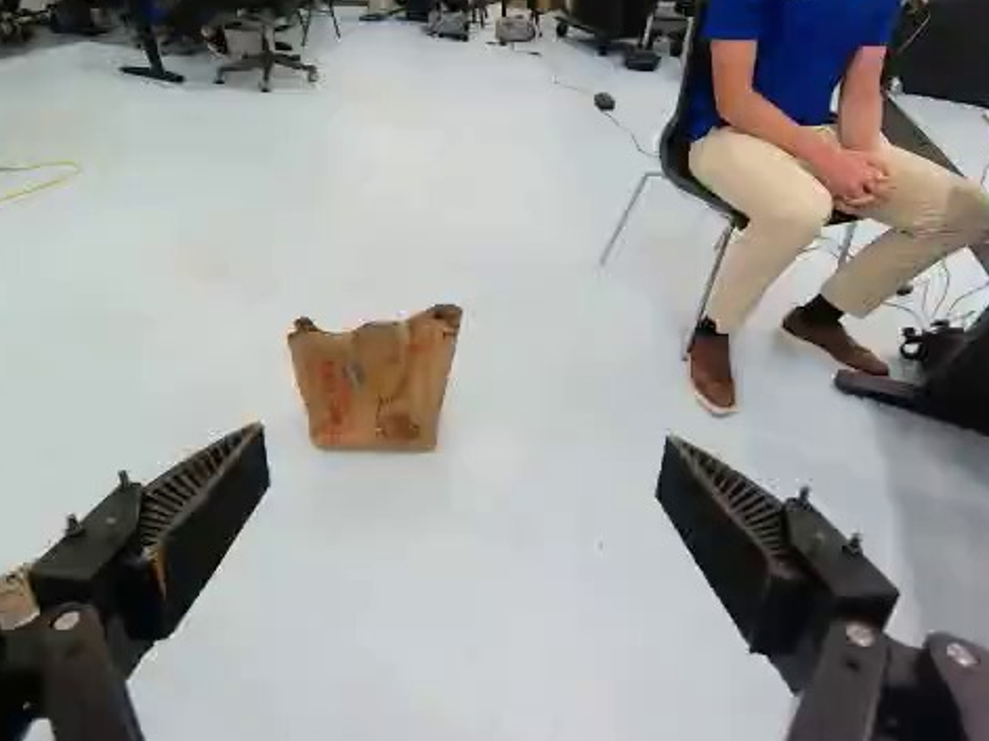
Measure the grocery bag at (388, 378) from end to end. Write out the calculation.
Actual size ≈ 30.7 cm
Edge pixels: (295, 378), (448, 378)
Size in pixels = 448 - 295 = 153 px
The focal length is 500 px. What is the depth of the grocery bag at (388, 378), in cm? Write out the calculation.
Depth = focal length · actual size / size in pixels = 500 · 30.7 / 153 = 100.3 cm
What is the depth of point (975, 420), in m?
1.185
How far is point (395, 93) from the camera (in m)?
3.106
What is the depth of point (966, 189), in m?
1.035
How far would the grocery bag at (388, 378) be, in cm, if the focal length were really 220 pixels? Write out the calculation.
Depth = focal length · actual size / size in pixels = 220 · 30.7 / 153 = 44.1 cm
